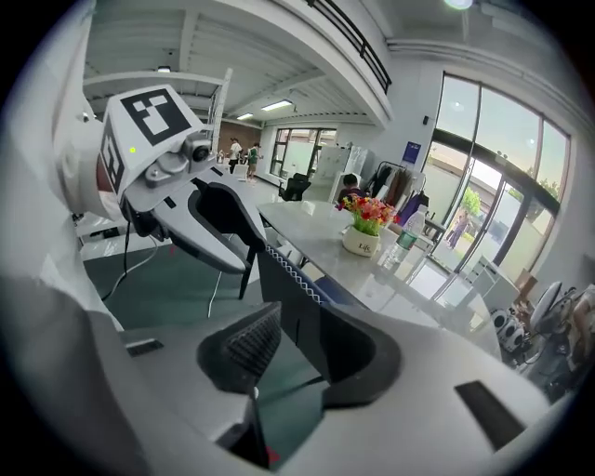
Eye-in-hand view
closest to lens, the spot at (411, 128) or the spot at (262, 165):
spot at (411, 128)
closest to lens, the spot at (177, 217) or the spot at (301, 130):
spot at (177, 217)
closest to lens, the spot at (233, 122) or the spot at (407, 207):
spot at (407, 207)
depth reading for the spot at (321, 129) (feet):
13.8
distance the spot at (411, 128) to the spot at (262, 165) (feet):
18.7
